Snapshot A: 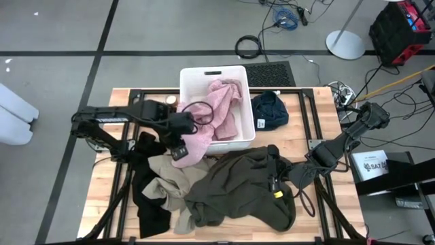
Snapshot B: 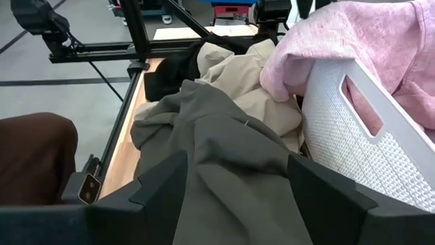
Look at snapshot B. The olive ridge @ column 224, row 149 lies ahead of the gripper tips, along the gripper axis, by 0.14 metres.
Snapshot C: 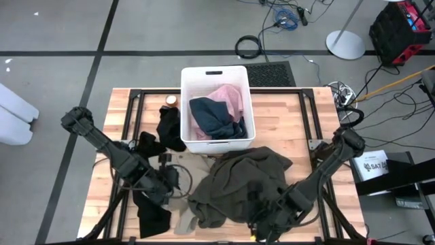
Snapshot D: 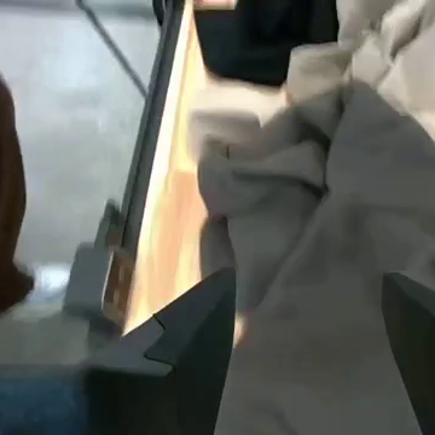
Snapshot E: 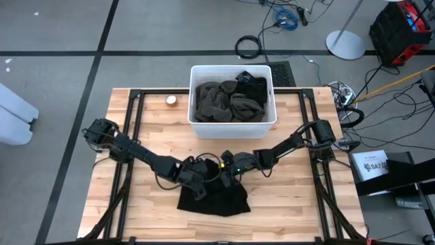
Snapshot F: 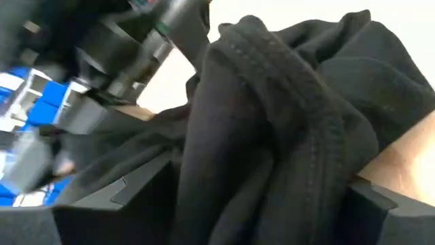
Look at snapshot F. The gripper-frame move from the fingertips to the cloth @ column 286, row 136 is 0.01 metres to the right, 0.03 metres up and 0.03 metres back.
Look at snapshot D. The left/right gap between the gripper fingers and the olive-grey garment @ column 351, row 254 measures 0.04 metres to the right.
